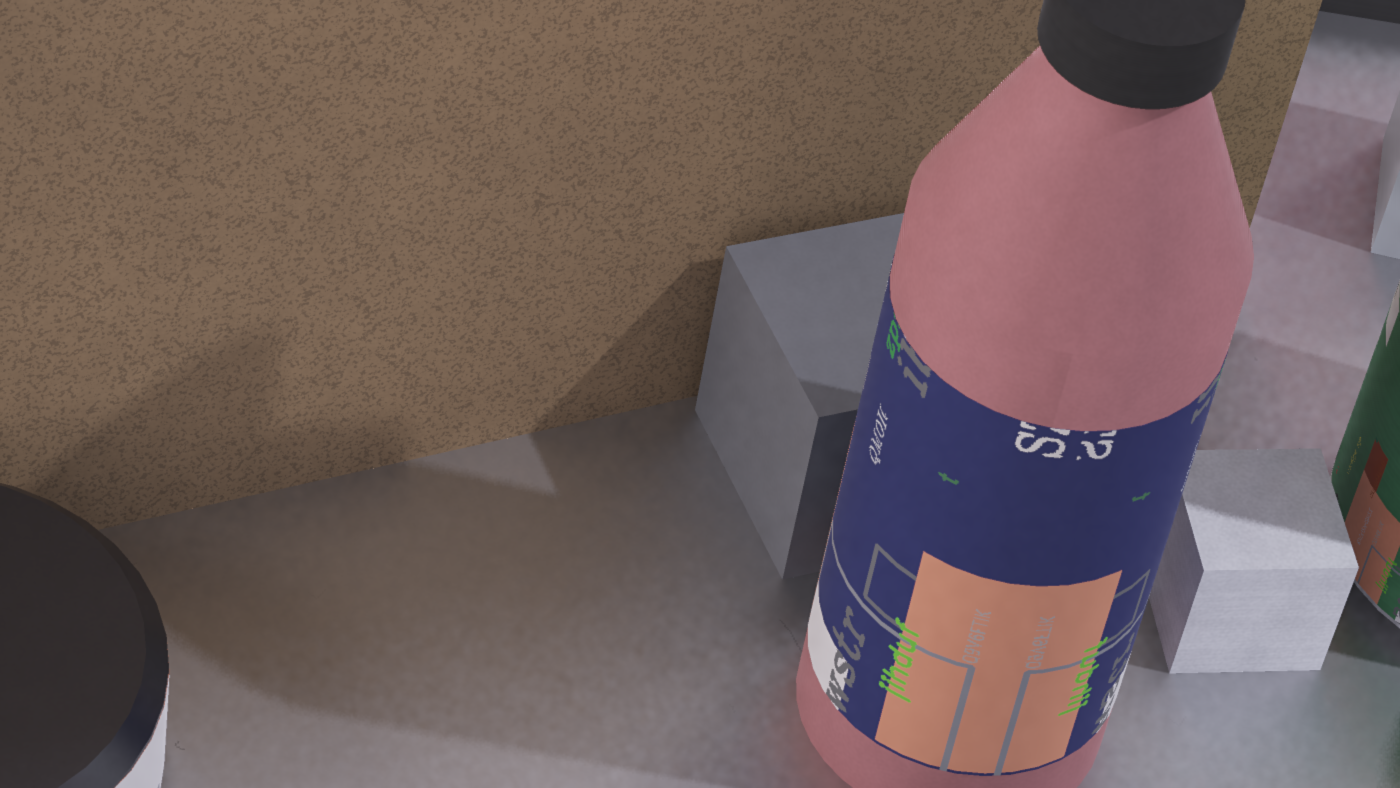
distance from the bottle at (1031,408) to the cube at (1253,564)? I need it in mm. -> Approx. 106 mm.
distance camera the cube at (1253,564)
I need it in mm. -> Approx. 749 mm.
In this picture, how far from the camera is the bottle at (1031,408)? I need it in mm. -> Approx. 658 mm.
Tell me the distance from the viewpoint to point (22,31). I need it in mm. -> Approx. 661 mm.
What's the depth to point (847,560)? I need it in mm. -> Approx. 712 mm.
Point (1178,381) is how far from the camera? I need it in mm. -> Approx. 660 mm.
Checking: how far is point (656,698) from my camera right now? I need it in mm. -> Approx. 747 mm.
If you stretched a string from point (855,142) straight to point (858,57), how long would it be? I need it in mm. -> Approx. 22 mm.
